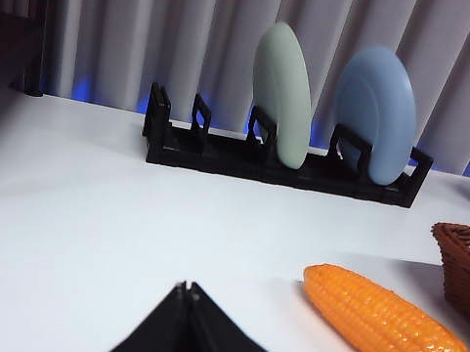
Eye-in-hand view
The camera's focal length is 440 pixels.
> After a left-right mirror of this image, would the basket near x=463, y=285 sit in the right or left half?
left
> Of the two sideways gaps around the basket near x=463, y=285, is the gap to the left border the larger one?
yes
